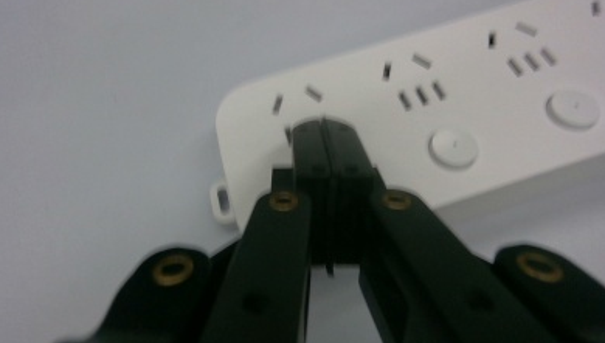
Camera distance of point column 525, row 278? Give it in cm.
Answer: 5.8
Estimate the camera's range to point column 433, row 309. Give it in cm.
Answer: 5.2
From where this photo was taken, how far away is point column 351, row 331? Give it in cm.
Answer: 11.7
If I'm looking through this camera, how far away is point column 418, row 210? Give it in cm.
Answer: 7.4
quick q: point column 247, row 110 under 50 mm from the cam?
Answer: no
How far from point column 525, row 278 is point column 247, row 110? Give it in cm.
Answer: 9.6
